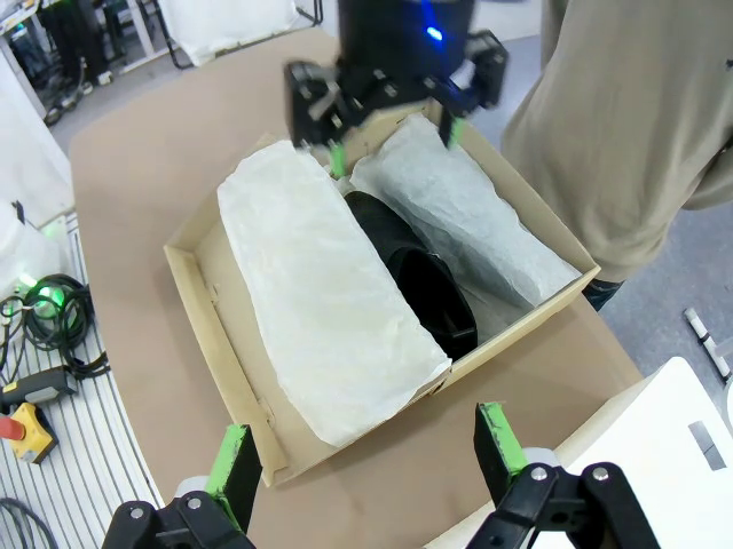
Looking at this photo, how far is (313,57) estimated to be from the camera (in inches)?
28.61

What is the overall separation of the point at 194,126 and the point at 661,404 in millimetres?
816

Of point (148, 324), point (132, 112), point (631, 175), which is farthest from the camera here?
point (132, 112)

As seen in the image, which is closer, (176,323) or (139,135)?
(176,323)

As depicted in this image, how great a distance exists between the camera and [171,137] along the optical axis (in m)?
0.69

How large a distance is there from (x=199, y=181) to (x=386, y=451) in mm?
497

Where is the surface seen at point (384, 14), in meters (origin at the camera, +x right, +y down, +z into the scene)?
(0.012, -0.140, 0.182)

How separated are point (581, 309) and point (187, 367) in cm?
49.5

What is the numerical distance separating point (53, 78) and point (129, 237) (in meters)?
2.72

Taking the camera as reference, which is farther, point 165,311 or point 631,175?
point 165,311

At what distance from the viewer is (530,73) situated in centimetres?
179.1

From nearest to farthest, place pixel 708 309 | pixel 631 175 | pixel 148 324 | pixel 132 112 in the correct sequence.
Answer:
pixel 631 175 → pixel 148 324 → pixel 132 112 → pixel 708 309

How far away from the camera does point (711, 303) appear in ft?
3.75

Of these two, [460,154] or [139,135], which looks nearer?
[460,154]

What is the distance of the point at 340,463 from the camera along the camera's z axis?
42.2 cm

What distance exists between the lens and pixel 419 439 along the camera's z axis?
1.378 ft

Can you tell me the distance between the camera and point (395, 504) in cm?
39.3

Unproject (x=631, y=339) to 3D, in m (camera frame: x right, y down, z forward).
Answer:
(0.892, 0.169, 1.168)

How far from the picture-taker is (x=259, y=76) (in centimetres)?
72.8

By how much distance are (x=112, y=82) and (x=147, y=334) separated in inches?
92.89

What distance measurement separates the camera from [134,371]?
0.50 meters

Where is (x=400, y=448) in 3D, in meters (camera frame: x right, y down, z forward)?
(0.042, 0.171, 0.420)

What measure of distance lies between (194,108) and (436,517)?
0.79 meters
